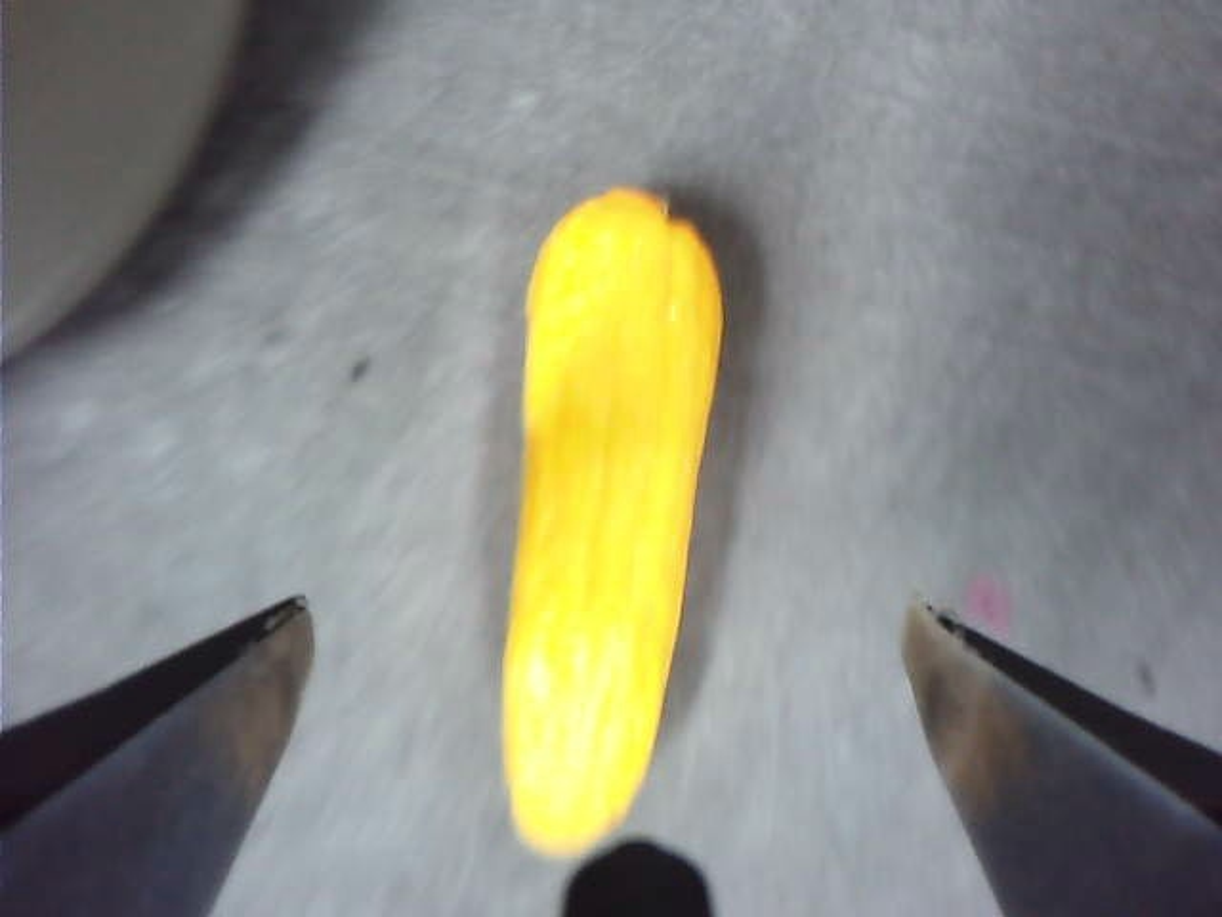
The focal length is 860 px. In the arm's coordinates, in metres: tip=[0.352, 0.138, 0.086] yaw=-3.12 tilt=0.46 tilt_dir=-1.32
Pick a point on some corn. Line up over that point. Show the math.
Corn: at (604, 507)
Spot straight below the gripper: (645, 598)
Error right in the picture ≈ -0.009 m
Error up in the picture ≈ 0.018 m
Picture right, in the arm's axes = (cos(yaw), sin(yaw)) = (cos(-3.12), sin(-3.12)) = (-1.000, -0.022)
Picture up, in the arm's axes = (-sin(yaw), cos(yaw)) = (0.022, -1.000)
Move = error right × picture right + error up × picture up = -0.009 × (-1.000, -0.022) + 0.018 × (0.022, -1.000) = (0.009, -0.018) m
Target = tip + move = (0.352, 0.138) + (0.009, -0.018) = (0.361, 0.120) m
Distance to move = √(0.009² + (-0.018)²) = 0.02012 m
Lined up before the move (within 0.02 m)? 0.02012 ≥ 0.02, so no
